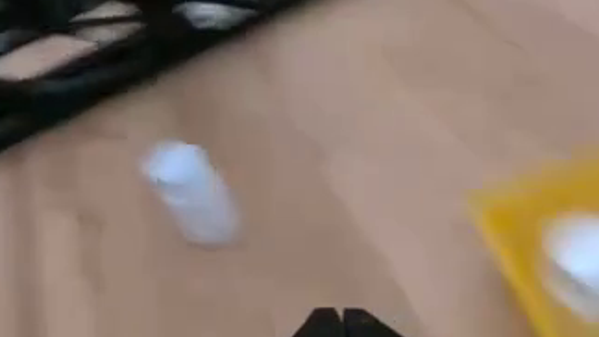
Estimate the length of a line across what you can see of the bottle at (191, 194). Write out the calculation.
True span ≈ 4.0 cm
Endpoints: (169, 209), (219, 177)
Apparent span = √((219 − 169)² + (209 − 177)²) = 59 px
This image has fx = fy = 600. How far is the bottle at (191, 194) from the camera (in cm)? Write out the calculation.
Depth = focal length × true span ÷ apparent span = 600 × 4.0 ÷ 59 = 40.7 cm
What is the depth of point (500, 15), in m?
0.50
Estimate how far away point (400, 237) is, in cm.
39.6
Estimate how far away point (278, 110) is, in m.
0.51
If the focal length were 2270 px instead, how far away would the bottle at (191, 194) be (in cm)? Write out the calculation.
Depth = focal length × true span ÷ apparent span = 2270 × 4.0 ÷ 59 = 153.9 cm
